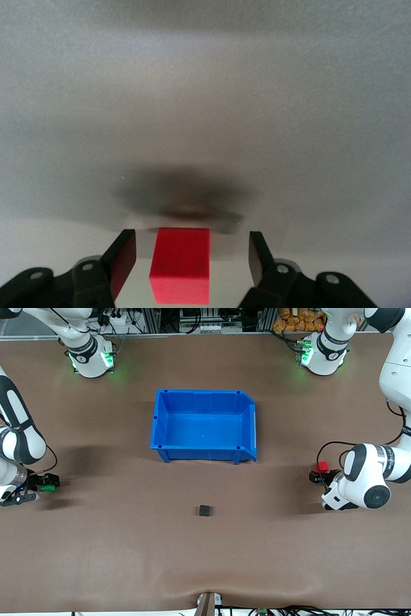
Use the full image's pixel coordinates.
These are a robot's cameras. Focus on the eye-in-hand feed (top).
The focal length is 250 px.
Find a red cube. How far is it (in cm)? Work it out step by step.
Location: (180, 264)
Endpoints: (151, 265), (209, 266)
Apparent span = sqrt((209 - 151)^2 + (266 - 265)^2) = 58 px
Real span ≈ 3.3 cm
Depth = focal length * real span / apparent span = 250 * 3.3 / 58 = 14.2 cm
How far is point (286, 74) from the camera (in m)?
0.100
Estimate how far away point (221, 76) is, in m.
0.101
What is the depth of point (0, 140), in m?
0.121
